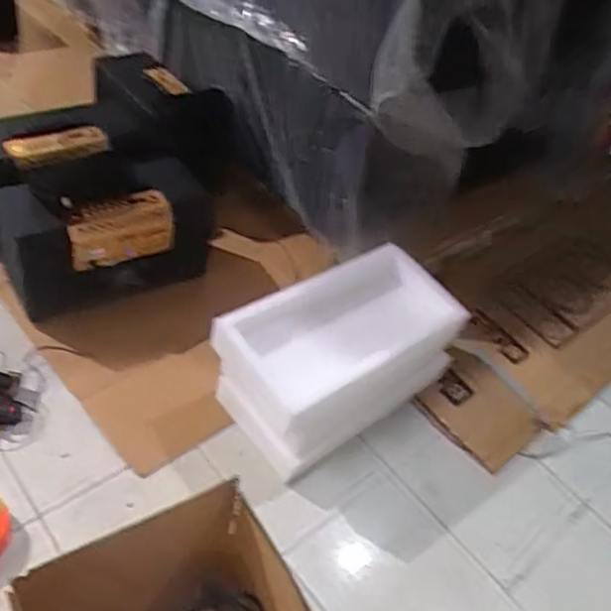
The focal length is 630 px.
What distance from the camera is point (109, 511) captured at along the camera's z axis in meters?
1.434

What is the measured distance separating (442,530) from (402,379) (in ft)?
1.268

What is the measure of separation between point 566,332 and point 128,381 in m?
1.393

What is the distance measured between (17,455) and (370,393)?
2.763 ft

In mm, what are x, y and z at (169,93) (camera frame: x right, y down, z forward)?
(-429, -666, 1983)

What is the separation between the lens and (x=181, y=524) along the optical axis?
85.5cm

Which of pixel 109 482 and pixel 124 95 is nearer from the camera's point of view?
pixel 109 482

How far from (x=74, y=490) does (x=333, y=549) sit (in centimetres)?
62.2

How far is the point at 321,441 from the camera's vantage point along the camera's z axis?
152.9 centimetres

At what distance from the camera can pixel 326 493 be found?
155.6 cm

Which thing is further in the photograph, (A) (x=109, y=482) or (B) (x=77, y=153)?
(B) (x=77, y=153)

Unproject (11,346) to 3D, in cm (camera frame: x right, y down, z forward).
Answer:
(-74.7, 10.5, 160.0)

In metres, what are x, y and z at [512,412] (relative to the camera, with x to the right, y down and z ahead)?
(0.598, 0.308, 1.823)

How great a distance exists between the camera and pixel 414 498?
1.603 meters

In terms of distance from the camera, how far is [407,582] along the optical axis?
1.484m

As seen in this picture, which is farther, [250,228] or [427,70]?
[250,228]

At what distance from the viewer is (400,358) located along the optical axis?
1.469 metres

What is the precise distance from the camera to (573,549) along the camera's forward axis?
1.575m

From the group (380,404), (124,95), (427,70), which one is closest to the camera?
(427,70)

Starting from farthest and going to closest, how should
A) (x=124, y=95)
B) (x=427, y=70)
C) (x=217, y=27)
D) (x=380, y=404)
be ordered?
(x=124, y=95)
(x=217, y=27)
(x=380, y=404)
(x=427, y=70)

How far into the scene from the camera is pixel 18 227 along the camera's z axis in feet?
5.095

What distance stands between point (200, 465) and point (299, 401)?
13.55 inches

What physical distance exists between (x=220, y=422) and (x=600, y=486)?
1.030m
